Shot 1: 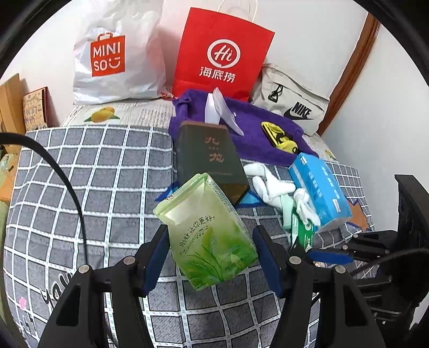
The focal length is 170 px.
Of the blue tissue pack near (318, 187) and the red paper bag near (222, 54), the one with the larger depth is the red paper bag.
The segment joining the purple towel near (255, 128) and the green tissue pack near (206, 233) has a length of 363 mm.
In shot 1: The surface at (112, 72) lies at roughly 239 mm from the camera.
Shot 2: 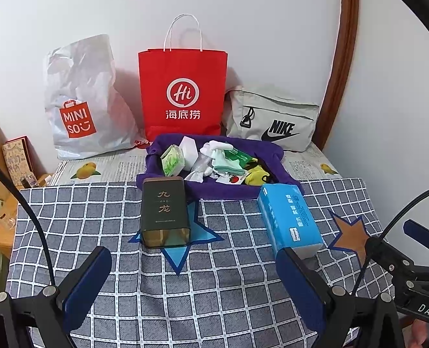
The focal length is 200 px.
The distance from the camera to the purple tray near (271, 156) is 546 mm.
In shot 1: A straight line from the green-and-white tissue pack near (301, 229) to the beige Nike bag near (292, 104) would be 404 mm long.
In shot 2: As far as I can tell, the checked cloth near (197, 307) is 250 mm from the camera.
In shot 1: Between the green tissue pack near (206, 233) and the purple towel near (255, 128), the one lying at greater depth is the purple towel.
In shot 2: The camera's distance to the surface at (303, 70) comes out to 647 mm.
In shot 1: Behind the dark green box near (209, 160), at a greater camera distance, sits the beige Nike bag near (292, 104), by 240 mm.
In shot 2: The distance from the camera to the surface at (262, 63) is 611 mm.
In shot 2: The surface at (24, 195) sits 312 mm from the camera.
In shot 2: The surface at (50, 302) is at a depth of 42 mm.
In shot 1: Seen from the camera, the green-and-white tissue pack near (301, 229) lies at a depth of 228 mm.
